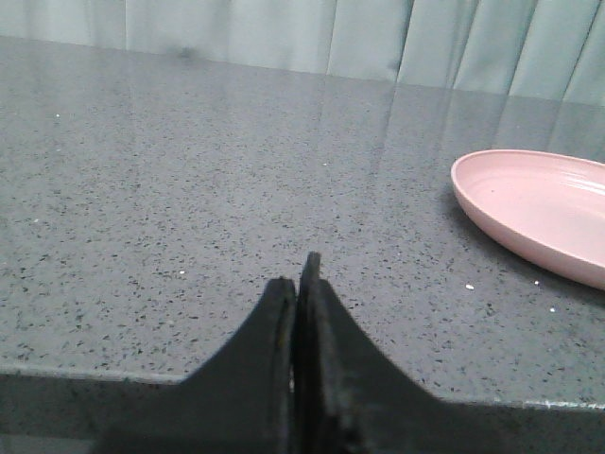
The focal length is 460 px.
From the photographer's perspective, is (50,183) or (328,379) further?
(50,183)

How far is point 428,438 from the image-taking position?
57 millimetres

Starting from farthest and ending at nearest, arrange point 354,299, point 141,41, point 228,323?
point 141,41 > point 354,299 > point 228,323

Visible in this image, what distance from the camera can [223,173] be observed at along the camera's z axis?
1.189 ft

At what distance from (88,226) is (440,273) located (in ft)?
0.680

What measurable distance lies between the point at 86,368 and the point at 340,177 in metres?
0.246

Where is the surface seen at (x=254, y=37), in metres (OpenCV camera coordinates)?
(-0.076, -0.262, 0.725)

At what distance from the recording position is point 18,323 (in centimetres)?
19.9

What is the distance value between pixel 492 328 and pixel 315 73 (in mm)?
592

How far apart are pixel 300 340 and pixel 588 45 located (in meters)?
0.831

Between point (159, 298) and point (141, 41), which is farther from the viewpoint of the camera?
point (141, 41)

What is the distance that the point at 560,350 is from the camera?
0.734 ft

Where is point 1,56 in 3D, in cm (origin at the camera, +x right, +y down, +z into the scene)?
(-39.4, -19.5, 60.9)

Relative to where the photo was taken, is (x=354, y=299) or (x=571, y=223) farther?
(x=571, y=223)

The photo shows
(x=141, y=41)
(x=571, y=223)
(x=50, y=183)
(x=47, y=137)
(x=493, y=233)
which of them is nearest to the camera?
(x=493, y=233)

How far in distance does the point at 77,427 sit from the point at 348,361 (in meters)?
0.158

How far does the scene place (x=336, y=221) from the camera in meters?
0.313

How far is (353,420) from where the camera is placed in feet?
0.200

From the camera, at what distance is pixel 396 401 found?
0.218 feet

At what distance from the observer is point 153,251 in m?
0.258

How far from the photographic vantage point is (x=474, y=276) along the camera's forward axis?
0.272 metres

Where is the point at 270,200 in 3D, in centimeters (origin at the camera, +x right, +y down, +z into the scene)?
(-2.3, -0.4, 32.9)

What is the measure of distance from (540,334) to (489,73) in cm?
62.8
